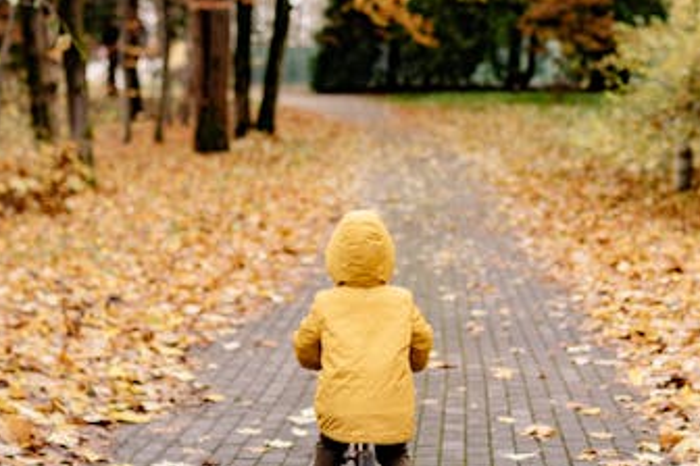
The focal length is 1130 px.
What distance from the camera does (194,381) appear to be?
29.3ft

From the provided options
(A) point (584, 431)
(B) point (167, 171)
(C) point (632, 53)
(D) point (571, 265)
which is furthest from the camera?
(B) point (167, 171)

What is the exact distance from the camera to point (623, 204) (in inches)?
719

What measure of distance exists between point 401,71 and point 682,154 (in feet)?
126

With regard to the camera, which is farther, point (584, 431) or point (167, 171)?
point (167, 171)

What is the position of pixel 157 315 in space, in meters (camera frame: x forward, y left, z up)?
(10.90, 1.83, -0.79)

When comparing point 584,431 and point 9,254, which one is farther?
point 9,254

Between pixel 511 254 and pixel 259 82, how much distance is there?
218 ft

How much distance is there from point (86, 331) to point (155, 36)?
27621 millimetres

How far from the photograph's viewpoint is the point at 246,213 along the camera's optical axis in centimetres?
1811

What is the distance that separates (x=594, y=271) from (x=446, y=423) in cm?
596

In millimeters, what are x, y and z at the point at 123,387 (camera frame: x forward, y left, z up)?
(8493, 1678, -1159)

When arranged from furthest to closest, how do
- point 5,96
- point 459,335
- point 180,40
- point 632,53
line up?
point 180,40, point 5,96, point 632,53, point 459,335

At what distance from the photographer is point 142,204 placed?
743 inches

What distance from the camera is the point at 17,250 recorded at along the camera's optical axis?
14.4 m

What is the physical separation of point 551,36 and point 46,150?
2466cm

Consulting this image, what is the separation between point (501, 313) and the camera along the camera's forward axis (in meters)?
11.3

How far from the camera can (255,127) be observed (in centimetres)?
3227

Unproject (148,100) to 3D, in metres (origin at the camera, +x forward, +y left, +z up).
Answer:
(42.29, 7.37, 4.86)

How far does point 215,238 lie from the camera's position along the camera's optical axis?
15.7 m

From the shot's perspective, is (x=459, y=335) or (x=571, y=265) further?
(x=571, y=265)

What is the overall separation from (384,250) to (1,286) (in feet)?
24.8

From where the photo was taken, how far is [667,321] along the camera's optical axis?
9980 mm
